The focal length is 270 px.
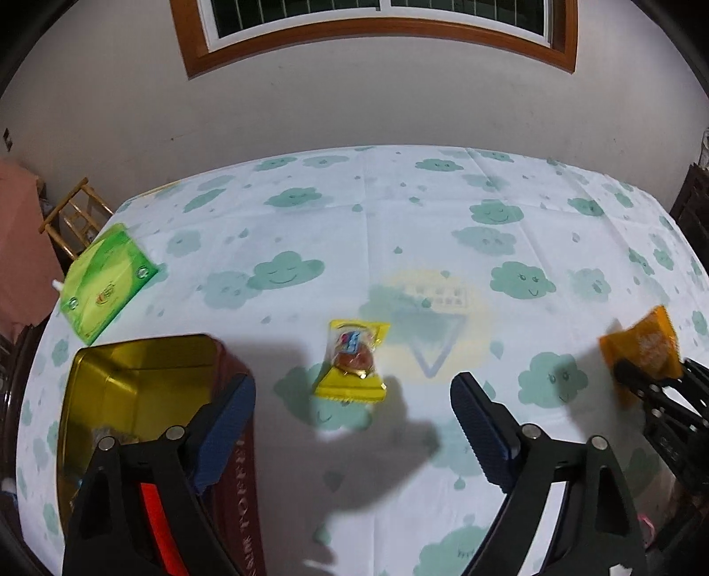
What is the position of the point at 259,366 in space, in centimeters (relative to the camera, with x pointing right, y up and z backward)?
(-6.8, -4.7, -18.5)

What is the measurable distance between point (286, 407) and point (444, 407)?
102 millimetres

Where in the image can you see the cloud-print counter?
(399, 212)

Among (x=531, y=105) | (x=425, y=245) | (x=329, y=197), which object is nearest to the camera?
(x=425, y=245)

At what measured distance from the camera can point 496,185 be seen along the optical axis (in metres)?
0.298

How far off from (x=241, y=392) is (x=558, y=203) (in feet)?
1.326

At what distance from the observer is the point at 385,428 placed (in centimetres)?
15.4

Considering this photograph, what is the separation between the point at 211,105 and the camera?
77.0 cm

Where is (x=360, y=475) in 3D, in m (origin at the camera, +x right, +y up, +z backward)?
(0.004, -0.102, -0.137)

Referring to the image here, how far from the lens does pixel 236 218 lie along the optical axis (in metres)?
0.297

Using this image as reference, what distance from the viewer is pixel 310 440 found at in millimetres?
152

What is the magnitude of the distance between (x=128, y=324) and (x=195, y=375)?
0.132 meters

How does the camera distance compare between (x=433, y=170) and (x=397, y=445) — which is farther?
(x=433, y=170)

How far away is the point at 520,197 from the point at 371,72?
81.5 centimetres

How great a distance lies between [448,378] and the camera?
6.61 inches

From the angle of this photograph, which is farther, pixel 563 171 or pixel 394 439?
pixel 563 171

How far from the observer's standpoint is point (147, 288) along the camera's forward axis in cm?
24.7

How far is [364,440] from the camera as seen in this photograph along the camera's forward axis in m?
0.150

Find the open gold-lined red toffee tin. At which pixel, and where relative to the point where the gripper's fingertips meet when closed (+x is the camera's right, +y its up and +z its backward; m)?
(132, 390), offset (-0.196, -0.045, -0.043)
